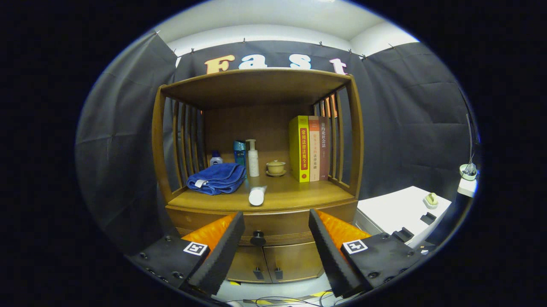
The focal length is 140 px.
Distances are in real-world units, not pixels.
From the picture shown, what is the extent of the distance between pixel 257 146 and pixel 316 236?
618mm

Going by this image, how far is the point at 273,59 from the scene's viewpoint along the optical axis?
84.6 cm

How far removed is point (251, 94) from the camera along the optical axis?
0.485 meters

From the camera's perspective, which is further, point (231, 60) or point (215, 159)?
point (231, 60)

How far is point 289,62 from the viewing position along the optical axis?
859 millimetres

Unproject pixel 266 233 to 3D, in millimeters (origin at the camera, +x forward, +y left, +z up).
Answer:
(326, 29, -231)

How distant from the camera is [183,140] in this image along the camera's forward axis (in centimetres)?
46.1

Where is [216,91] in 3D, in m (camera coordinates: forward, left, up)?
(0.406, 0.217, 0.278)

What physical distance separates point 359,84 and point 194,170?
1.404 metres

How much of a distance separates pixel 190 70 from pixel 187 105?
728 mm

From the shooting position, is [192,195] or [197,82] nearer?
[197,82]

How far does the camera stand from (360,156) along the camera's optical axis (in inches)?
13.24

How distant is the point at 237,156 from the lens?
61.7 centimetres

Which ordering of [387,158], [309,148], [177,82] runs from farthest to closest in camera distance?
1. [387,158]
2. [309,148]
3. [177,82]

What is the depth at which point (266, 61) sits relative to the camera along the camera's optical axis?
84.3cm

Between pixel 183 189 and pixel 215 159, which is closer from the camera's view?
pixel 183 189

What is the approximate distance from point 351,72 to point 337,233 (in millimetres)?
1401

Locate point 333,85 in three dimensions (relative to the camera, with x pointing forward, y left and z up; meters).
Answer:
(0.397, -0.198, 0.297)

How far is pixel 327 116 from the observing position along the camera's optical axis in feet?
1.738

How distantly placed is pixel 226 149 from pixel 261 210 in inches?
17.97

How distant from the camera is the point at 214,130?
65.9cm

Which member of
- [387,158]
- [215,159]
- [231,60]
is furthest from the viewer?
[387,158]

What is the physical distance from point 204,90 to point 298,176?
0.517 meters
